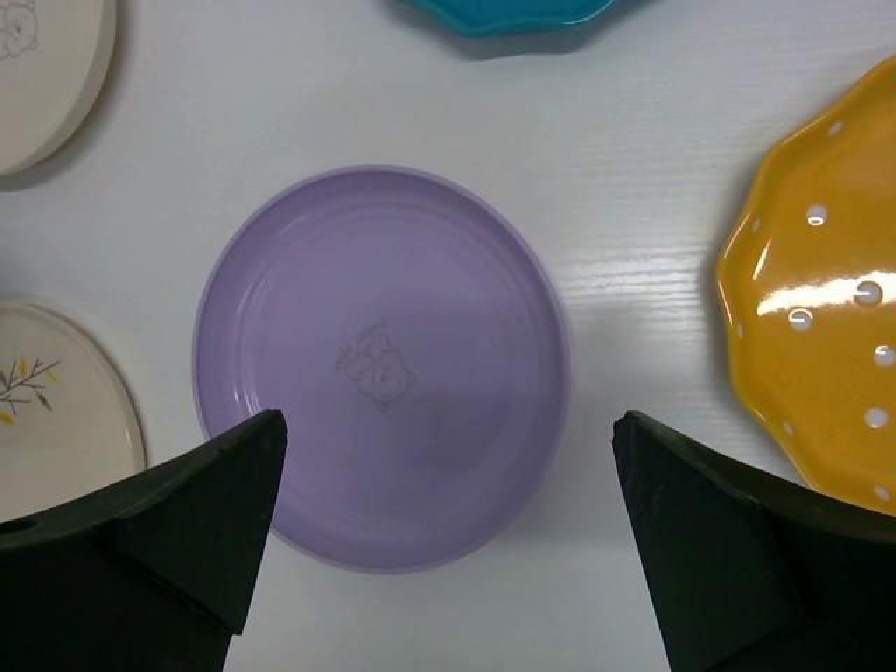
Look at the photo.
> Say the cream plate @ [70, 433] is blown rightward. Does it drift toward the edge or the middle of the image?
The middle.
> Is the orange-yellow dotted plate @ [807, 265] more or less of a hazard to an arm working on the right side of the view than to one on the left?
More.
